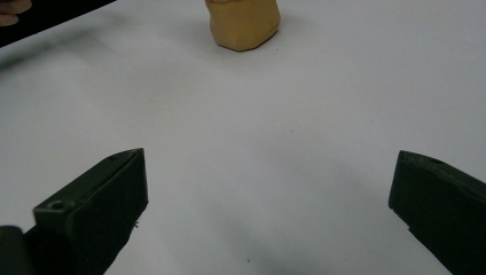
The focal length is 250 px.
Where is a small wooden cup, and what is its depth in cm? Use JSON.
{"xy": [245, 20], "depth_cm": 26.5}
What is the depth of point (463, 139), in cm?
16.5
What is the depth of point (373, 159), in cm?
16.8
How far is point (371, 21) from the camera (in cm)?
28.8
